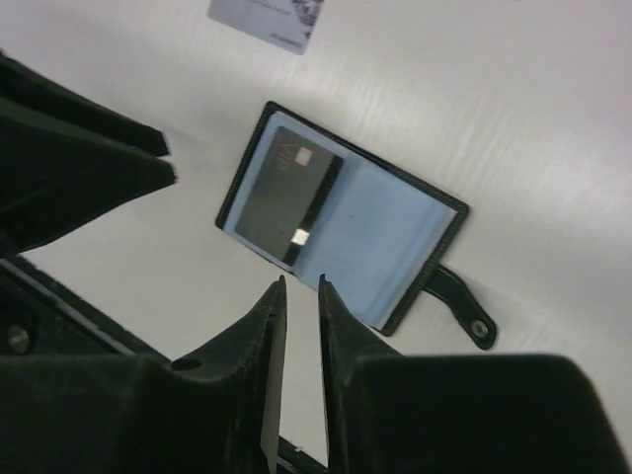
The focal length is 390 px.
Toward the grey card at [283, 24], does the card holder at [314, 202] need to move up or down in the image? up
For moving the black VIP credit card at [299, 172] to the grey card at [283, 24], state the direction in the image: up or down. up
